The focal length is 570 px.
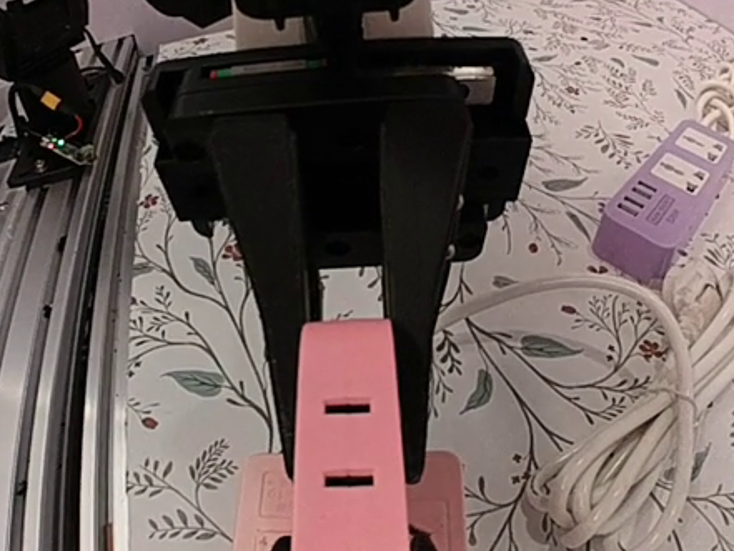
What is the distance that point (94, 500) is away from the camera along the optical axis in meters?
0.231

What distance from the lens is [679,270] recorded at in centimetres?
26.5

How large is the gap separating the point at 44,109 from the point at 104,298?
0.217 meters

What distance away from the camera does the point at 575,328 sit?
0.932ft

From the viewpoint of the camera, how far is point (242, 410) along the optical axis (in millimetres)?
260

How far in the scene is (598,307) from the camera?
0.293 meters

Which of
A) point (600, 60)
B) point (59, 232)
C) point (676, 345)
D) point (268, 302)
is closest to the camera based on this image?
point (268, 302)

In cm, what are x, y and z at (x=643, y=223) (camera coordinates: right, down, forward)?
(15.6, -2.8, 29.4)

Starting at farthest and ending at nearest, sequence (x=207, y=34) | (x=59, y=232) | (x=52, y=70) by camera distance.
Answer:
1. (x=207, y=34)
2. (x=52, y=70)
3. (x=59, y=232)

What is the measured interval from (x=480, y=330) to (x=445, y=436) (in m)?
0.064

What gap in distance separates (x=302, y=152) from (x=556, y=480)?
0.154 meters

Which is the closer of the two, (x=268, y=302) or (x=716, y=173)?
(x=268, y=302)

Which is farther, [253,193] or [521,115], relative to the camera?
[521,115]

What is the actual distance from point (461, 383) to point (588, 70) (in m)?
0.374

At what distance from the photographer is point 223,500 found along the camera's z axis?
22.8 centimetres

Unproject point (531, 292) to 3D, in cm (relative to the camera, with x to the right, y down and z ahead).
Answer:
(9.0, 0.9, 30.3)

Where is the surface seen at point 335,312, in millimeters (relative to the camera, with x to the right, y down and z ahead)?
(-17, 19, 302)

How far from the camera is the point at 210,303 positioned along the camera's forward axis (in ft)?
1.014

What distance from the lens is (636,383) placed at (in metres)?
0.257

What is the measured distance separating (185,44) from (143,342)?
0.442 metres

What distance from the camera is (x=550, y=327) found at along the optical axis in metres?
0.286

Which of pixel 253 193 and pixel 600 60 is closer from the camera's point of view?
pixel 253 193

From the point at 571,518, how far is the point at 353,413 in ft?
0.501
